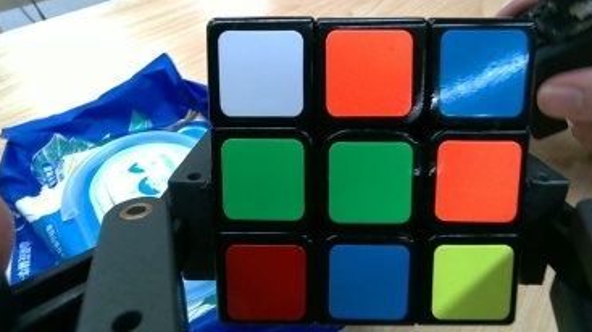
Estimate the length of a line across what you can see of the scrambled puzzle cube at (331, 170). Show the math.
Physical size ≈ 6.2 cm
Endpoints: (212, 170), (523, 170)
Apparent size = 523 - 212 = 311 px
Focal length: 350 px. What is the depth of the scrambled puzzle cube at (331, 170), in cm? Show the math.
Depth = focal length × physical size / apparent size = 350 × 6.2 / 311 = 7.0 cm
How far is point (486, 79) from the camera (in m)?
0.067
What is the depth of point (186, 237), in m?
0.075
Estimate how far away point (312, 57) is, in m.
0.068
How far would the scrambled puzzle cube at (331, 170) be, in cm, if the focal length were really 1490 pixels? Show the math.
Depth = focal length × physical size / apparent size = 1490 × 6.2 / 311 = 29.7 cm
